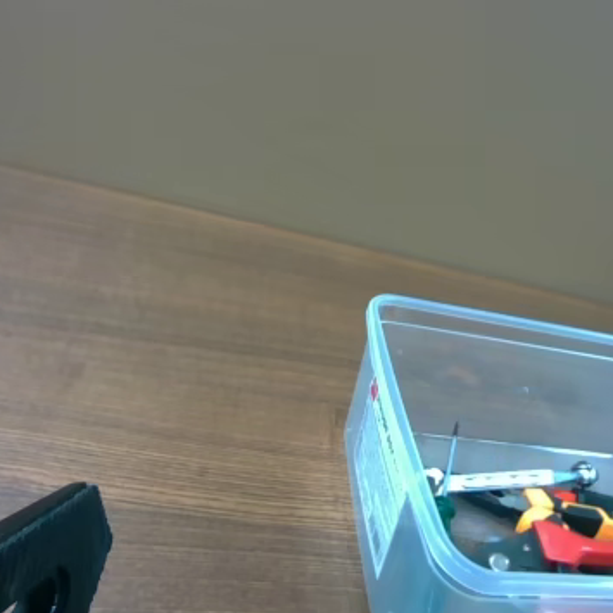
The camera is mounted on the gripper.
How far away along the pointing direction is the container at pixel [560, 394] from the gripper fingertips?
0.249 m
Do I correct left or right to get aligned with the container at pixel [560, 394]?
Right
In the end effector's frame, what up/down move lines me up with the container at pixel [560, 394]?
0.146 m down
